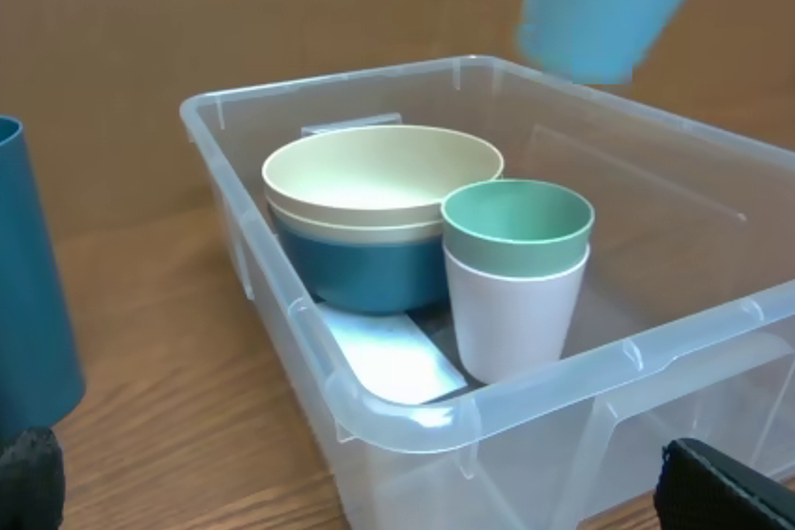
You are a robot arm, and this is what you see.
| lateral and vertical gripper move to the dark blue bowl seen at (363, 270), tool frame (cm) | 0.1 left, then 11.0 down |
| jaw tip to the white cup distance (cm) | 22.8 |
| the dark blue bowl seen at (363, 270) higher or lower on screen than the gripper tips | higher |
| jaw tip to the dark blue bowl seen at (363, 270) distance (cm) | 28.6 |
